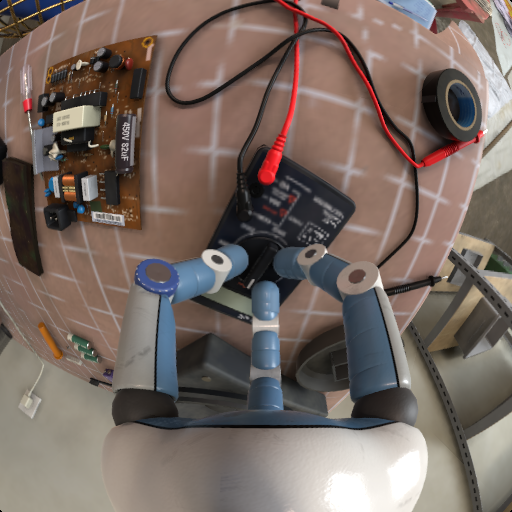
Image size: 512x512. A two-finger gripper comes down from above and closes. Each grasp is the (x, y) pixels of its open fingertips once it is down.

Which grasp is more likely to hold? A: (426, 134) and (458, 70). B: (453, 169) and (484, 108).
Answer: A

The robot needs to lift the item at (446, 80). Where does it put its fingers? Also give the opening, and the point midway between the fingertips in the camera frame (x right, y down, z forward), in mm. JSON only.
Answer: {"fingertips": [[427, 133], [452, 66]], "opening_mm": 75, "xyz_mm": [140, -119, 88]}

